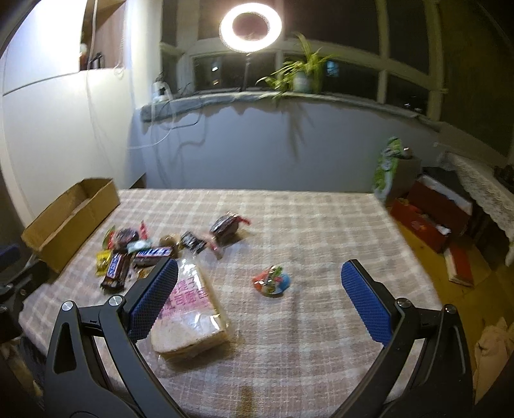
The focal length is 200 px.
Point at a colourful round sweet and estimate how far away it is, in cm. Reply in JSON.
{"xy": [271, 281], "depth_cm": 22.9}
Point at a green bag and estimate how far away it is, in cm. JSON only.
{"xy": [385, 167], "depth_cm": 75.2}
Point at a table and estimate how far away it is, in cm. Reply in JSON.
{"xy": [305, 225], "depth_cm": 34.0}
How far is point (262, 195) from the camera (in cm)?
42.5
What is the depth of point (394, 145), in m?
0.70
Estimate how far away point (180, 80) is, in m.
1.21
